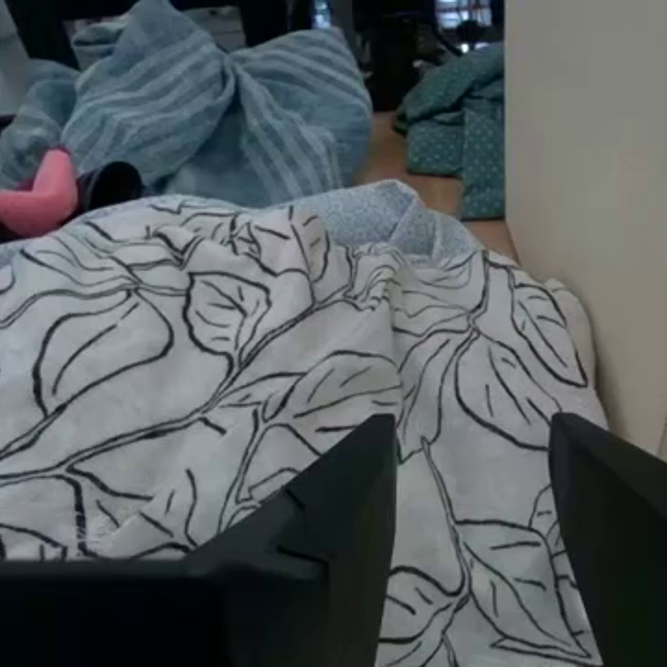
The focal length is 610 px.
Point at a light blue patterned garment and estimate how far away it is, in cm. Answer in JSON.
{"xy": [236, 126], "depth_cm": 48.6}
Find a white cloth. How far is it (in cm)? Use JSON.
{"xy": [97, 390], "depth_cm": 16.3}
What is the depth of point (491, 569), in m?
0.17
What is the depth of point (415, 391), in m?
0.20
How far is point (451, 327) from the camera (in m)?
0.21
